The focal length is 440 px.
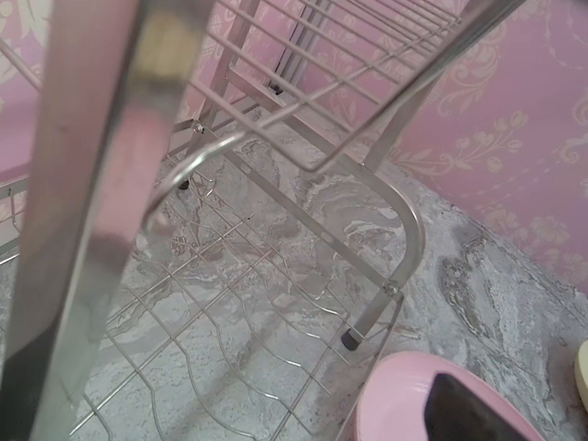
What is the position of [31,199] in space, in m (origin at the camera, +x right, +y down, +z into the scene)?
(-0.040, -0.003, 0.062)

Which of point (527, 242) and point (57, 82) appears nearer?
point (57, 82)

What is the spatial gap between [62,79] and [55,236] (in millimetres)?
24

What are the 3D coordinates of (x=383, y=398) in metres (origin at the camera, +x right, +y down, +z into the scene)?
(0.070, 0.138, 0.428)

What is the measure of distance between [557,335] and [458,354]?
18.4 centimetres

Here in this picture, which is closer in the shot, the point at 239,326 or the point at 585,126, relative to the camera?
the point at 239,326

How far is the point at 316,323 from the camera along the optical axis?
0.46 metres

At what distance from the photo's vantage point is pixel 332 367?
43.1 cm

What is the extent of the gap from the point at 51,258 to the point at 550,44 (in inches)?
30.20

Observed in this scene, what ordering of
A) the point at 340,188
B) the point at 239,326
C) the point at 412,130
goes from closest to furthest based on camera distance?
the point at 239,326
the point at 340,188
the point at 412,130

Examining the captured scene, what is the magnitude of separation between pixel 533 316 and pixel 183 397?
47.6 cm

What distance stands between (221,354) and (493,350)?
322mm

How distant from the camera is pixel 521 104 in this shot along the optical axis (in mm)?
723

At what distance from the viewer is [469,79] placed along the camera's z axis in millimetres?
732

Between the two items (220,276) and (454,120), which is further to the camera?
(454,120)

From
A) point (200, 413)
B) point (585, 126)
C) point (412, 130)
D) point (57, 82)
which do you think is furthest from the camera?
point (412, 130)

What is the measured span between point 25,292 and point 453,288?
58.4 cm

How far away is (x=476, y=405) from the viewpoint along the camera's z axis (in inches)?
3.77

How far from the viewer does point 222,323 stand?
0.40m

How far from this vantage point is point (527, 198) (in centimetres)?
78.1

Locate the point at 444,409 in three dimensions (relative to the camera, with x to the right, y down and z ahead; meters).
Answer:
(0.028, 0.034, 0.103)

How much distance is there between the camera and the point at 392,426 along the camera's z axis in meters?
0.42

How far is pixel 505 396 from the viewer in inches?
20.35
